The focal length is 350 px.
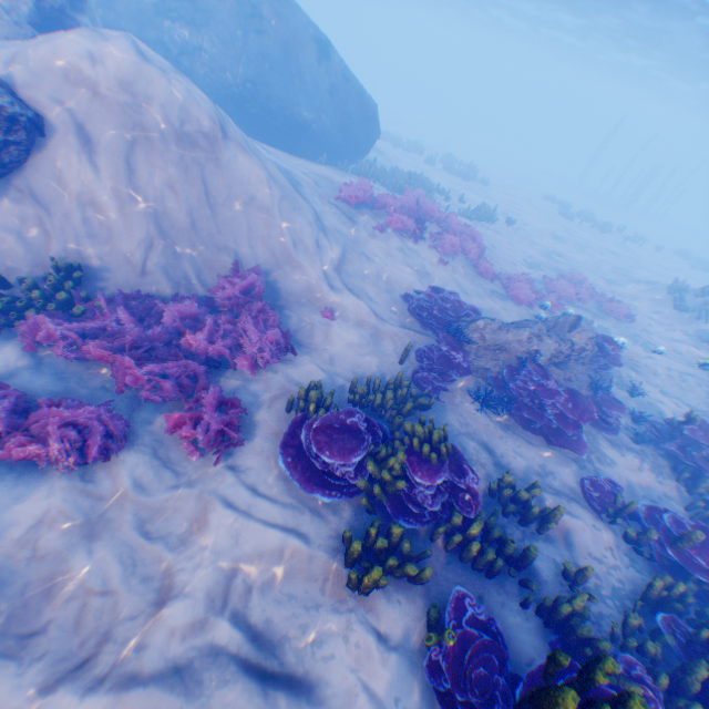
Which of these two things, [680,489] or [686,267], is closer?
[680,489]

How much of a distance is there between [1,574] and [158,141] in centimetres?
765

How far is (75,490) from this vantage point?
15.9 feet

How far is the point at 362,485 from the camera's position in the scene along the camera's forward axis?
5.80m

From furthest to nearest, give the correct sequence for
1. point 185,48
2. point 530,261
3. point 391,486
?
1. point 530,261
2. point 185,48
3. point 391,486

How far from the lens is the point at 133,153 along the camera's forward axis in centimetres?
716

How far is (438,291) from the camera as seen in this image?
33.8 ft

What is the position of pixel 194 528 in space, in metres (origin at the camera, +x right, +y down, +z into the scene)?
(-2.22, 2.41, 4.91)

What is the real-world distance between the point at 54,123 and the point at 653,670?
13.0 meters

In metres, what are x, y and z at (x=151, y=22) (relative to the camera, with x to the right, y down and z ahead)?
(-8.22, -13.41, 14.33)

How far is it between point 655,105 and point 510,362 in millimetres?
81113

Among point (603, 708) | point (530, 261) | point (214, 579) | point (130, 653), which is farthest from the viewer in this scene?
point (530, 261)

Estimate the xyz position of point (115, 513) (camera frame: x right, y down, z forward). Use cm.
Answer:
(-322, 214, 478)

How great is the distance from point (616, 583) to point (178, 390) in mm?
8108

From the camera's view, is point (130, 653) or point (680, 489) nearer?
point (130, 653)

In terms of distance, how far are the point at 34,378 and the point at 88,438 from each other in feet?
6.06

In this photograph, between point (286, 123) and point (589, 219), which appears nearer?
point (286, 123)

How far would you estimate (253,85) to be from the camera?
15008 mm

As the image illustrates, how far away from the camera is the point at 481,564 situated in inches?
210

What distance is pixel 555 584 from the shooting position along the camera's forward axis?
5.57m

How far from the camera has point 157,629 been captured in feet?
13.3

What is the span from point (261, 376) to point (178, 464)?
2370mm

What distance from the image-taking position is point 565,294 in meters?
15.1
